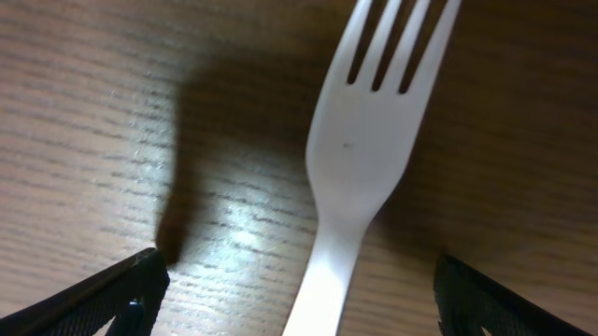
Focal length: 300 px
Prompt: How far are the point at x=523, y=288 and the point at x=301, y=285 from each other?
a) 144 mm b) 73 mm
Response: b) 73 mm

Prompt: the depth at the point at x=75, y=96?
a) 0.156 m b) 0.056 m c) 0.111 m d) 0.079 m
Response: d) 0.079 m

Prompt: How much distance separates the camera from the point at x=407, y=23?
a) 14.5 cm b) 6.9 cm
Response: b) 6.9 cm

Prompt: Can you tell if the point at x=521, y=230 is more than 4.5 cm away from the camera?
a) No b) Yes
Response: b) Yes

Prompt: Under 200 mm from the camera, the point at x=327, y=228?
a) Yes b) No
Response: a) Yes

